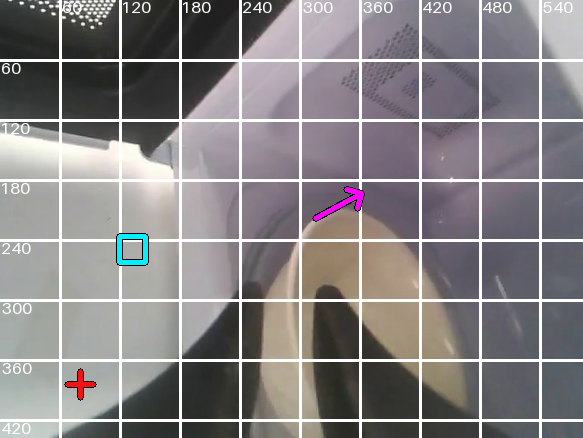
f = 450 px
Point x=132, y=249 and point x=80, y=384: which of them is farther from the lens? point x=132, y=249
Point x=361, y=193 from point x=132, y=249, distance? 0.192m
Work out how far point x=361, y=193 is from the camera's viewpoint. 0.378m
